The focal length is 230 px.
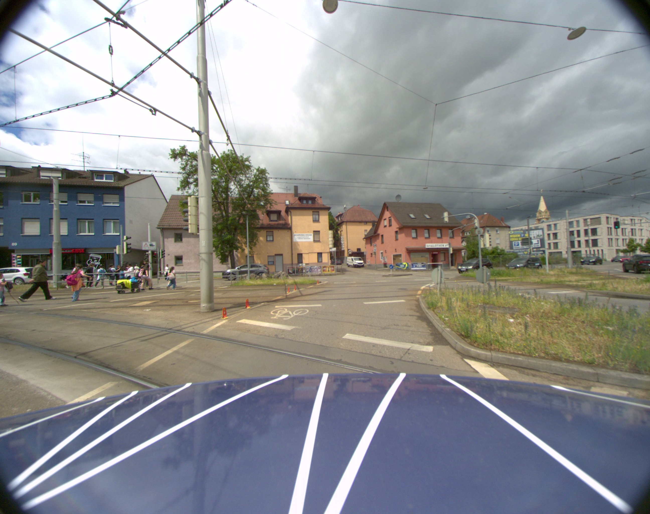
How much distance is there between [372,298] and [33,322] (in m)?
10.6

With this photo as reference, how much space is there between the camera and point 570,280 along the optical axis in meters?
15.8

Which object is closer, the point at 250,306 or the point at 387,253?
the point at 250,306

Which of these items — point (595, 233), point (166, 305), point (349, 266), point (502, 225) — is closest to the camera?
point (166, 305)

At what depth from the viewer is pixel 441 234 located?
3461 cm

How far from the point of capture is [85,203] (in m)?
24.2

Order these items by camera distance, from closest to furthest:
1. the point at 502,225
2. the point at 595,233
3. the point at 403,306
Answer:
the point at 403,306 → the point at 502,225 → the point at 595,233

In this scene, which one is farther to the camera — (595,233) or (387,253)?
(595,233)

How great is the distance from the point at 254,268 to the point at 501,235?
241 ft

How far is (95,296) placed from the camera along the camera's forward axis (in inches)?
453

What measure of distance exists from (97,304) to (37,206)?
25196 mm

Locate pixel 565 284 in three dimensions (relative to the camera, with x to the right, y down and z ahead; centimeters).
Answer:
(1417, 149, 1349)

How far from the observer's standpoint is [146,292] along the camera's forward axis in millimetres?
12762

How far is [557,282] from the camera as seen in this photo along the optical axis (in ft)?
45.6

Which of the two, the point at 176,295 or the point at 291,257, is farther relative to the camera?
the point at 291,257

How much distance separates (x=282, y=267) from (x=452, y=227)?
2575 centimetres

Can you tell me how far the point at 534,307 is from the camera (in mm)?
5745

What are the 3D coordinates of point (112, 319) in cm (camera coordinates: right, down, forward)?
(-611, 172, 654)

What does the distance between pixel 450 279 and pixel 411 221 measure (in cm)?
1731

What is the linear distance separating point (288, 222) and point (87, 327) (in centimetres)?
2439

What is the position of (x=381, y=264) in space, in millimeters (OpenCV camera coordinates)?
(9642, 871, 40160)

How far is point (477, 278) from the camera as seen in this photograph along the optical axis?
8167mm

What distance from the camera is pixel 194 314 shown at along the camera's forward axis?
23.3 feet
